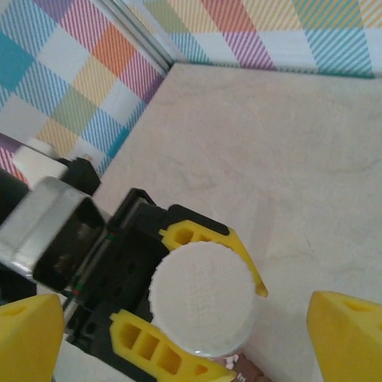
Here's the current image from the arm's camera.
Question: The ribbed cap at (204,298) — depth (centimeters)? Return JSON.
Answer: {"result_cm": 11.7}

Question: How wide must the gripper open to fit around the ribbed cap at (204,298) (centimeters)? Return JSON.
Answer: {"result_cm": 4.3}

